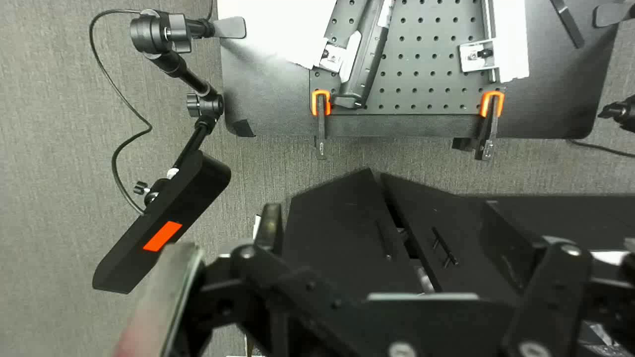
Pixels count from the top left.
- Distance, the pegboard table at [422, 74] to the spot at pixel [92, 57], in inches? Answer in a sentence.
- A straight line from the pegboard table at [422, 74] to the spot at pixel [92, 57] would be 50.9 inches long.
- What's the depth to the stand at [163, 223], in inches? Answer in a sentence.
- The stand at [163, 223] has a depth from the camera of 13.9 inches.
